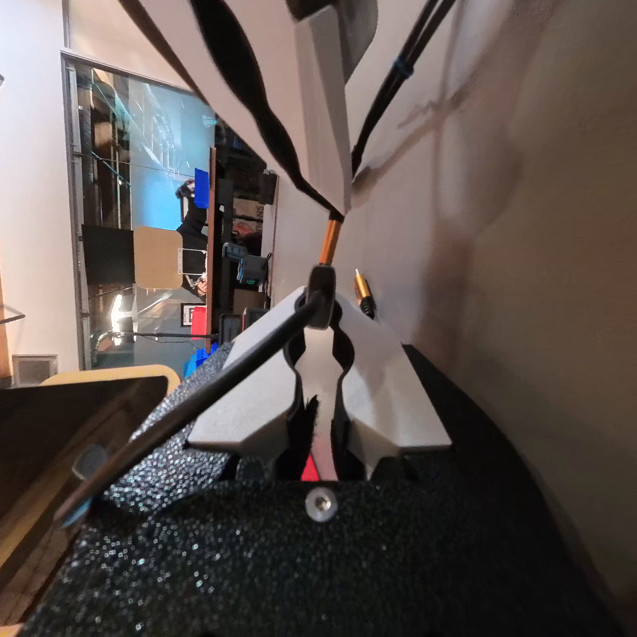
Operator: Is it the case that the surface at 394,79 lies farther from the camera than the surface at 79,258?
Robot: No.
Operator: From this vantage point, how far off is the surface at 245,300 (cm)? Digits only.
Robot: 60.9
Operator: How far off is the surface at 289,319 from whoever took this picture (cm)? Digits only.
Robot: 8.0
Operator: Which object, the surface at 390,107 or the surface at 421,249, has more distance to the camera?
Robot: surface at 390,107
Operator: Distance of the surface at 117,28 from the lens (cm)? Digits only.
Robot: 290.1
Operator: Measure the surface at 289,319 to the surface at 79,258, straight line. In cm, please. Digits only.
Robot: 429.6
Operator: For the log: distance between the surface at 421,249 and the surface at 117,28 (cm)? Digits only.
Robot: 472.7
